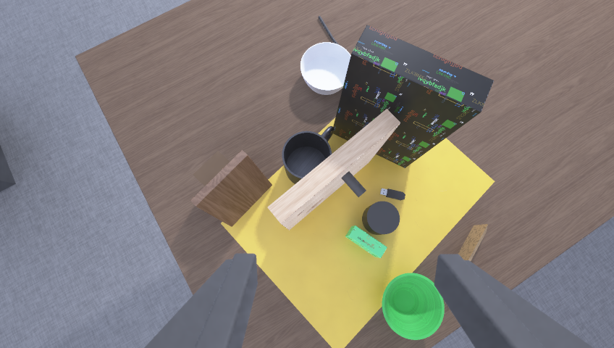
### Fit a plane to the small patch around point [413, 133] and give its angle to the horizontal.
roughly 90 deg

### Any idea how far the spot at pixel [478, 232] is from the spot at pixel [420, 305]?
roughly 6.5 inches

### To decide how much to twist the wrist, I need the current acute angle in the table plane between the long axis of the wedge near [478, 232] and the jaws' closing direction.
roughly 56 deg

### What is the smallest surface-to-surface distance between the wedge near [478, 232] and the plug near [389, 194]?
roughly 5.2 inches

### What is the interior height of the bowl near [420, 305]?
roughly 1.7 inches

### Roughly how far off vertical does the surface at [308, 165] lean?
roughly 90 deg

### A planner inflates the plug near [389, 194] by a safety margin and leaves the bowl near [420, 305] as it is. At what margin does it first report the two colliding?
roughly 5.3 inches

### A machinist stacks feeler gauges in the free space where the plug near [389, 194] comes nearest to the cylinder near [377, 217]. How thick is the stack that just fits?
roughly 0.7 inches

